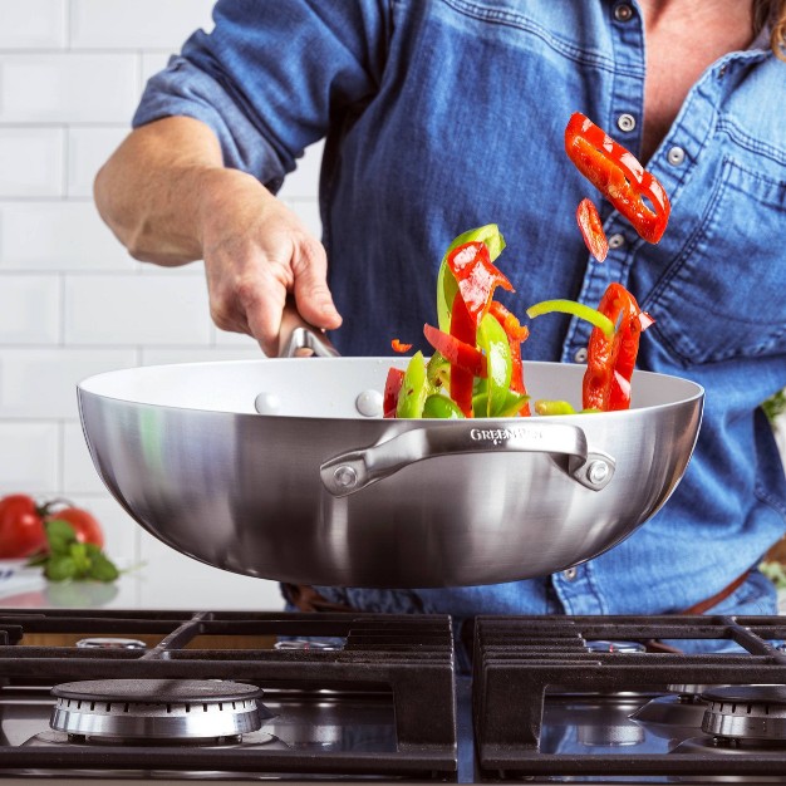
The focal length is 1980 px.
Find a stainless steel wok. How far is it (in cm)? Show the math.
Location: (379, 472)
Edge pixels: (93, 457), (676, 482)
Size in the image = √((676 − 93)² + (482 − 457)²) = 584 px
True size ≈ 27.0 cm
Depth = focal length × true size / size in the image = 1980 × 27.0 / 584 = 91.5 cm
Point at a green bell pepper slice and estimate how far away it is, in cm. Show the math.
Location: (448, 278)
Edge pixels: (437, 323), (490, 224)
Size in the image = √((490 − 437)² + (323 − 224)²) = 112 px
True size ≈ 5.7 cm
Depth = focal length × true size / size in the image = 1980 × 5.7 / 112 = 100.8 cm
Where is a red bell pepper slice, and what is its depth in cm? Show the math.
Location: (618, 177)
Edge pixels: (569, 121), (664, 230)
Size in the image = √((664 − 569)² + (230 − 121)²) = 145 px
True size ≈ 7.7 cm
Depth = focal length × true size / size in the image = 1980 × 7.7 / 145 = 105.1 cm
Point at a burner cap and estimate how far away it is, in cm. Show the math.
Location: (156, 710)
Edge pixels: (53, 710), (259, 710)
Size in the image = 259 − 53 = 206 px
True size ≈ 9.4 cm
Depth = focal length × true size / size in the image = 1980 × 9.4 / 206 = 90.3 cm
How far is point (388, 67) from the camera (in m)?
1.352
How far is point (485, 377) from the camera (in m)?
0.964
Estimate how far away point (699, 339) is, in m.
1.334
